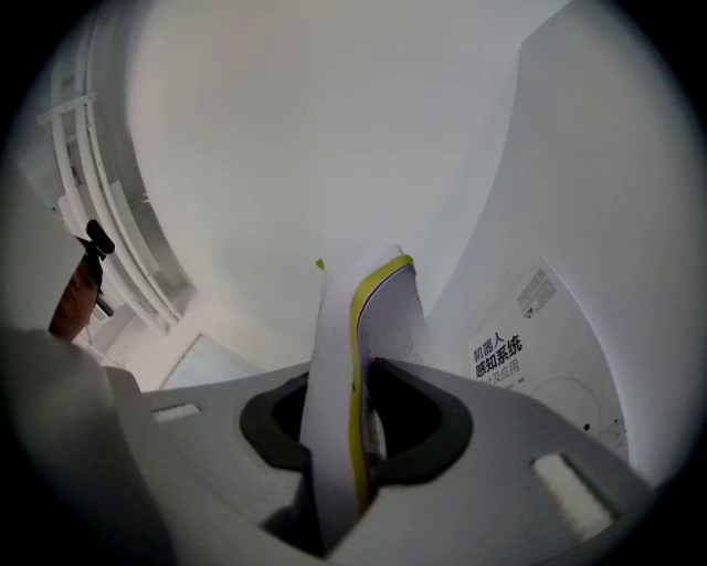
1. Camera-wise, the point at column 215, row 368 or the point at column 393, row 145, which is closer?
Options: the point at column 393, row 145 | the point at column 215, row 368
the point at column 393, row 145
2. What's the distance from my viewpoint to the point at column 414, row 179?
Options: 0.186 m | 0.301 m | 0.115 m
0.301 m
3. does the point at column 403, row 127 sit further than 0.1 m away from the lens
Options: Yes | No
Yes
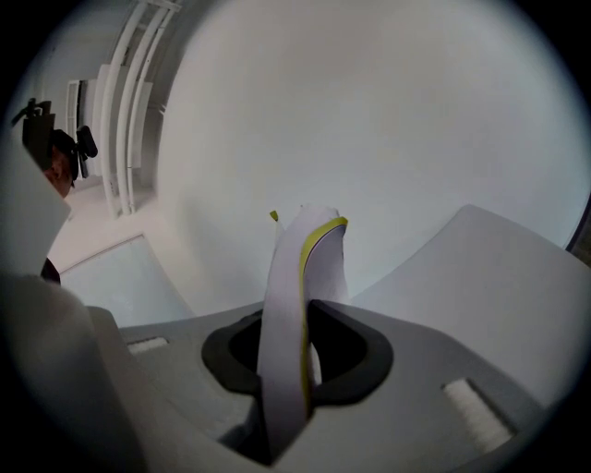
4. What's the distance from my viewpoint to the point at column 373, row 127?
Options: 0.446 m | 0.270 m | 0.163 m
0.270 m
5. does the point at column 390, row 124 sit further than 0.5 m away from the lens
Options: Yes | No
No
